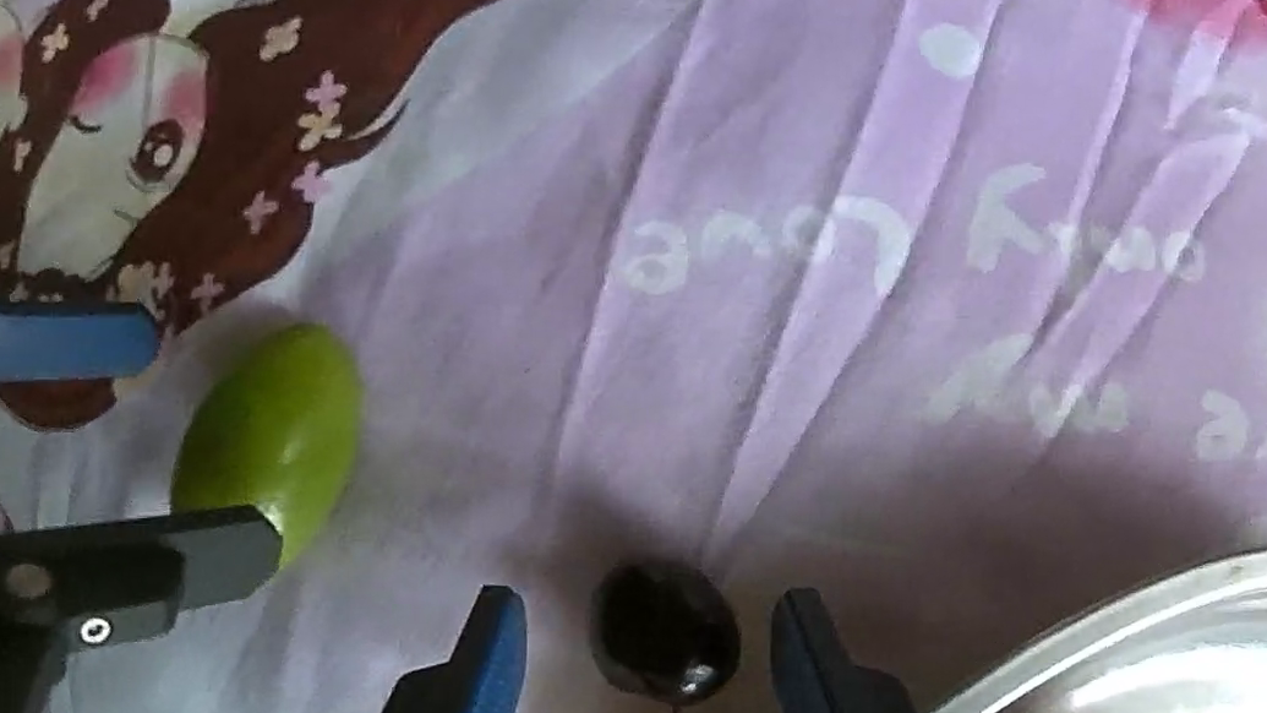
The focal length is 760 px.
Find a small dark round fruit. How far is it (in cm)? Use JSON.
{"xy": [664, 626], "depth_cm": 13.0}
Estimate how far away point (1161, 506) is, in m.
0.13
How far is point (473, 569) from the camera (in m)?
0.15
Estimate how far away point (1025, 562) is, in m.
0.14
